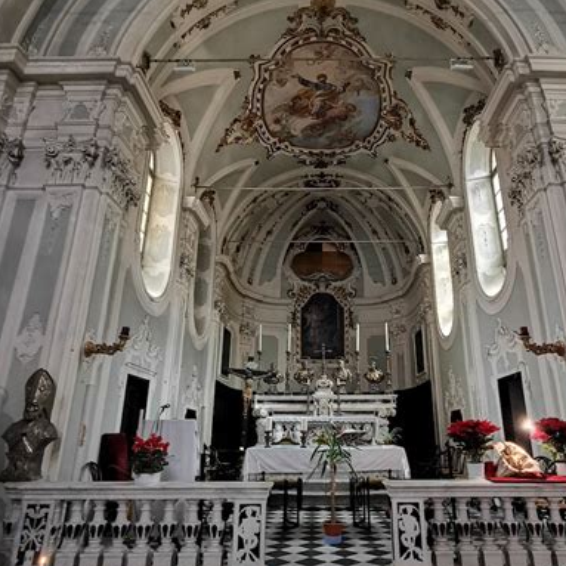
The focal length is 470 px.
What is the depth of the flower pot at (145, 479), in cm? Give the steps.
Edges: (133, 481), (161, 478)
Real size ≈ 30.9 cm
Apparent size = √((161 − 133)² + (481 − 478)²) = 28 px
Depth = focal length × real size / apparent size = 470 × 30.9 / 28 = 518.7 cm
